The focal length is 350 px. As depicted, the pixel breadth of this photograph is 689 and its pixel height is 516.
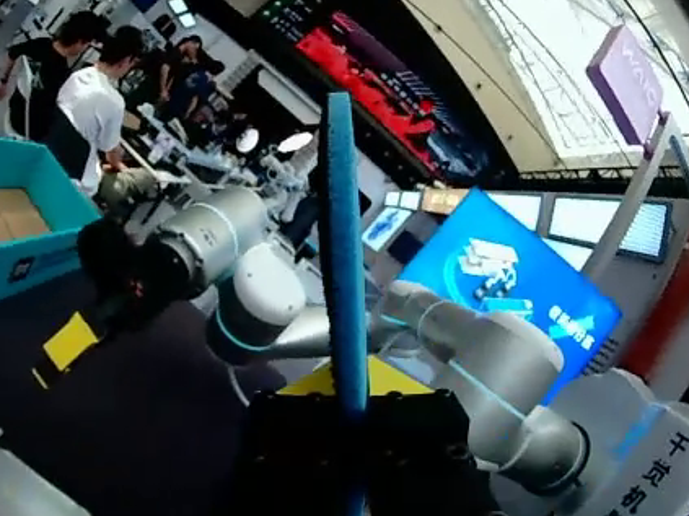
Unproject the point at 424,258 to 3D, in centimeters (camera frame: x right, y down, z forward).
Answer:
(38.4, 0.3, 163.6)

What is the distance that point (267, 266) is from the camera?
17.15 inches

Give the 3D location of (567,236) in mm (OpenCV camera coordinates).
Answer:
(2272, -171, 2990)

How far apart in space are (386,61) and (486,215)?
18.944 feet

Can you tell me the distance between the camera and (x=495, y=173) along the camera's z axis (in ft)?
21.540

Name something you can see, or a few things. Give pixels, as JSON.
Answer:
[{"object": "insole", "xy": [344, 249]}]

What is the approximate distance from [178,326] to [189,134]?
9.887 feet

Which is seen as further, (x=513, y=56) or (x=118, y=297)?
(x=513, y=56)

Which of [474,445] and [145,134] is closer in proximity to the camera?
[474,445]

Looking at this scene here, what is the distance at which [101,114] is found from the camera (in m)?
1.104

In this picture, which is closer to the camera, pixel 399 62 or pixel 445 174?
pixel 399 62

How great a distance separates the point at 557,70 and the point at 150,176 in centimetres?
556.2

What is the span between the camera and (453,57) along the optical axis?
5220 mm

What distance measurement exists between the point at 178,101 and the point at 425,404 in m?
4.379

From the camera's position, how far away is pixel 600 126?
394.1 centimetres

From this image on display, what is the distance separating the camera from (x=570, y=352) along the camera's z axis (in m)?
1.352

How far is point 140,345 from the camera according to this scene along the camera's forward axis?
0.660 metres

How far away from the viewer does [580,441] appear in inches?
14.62
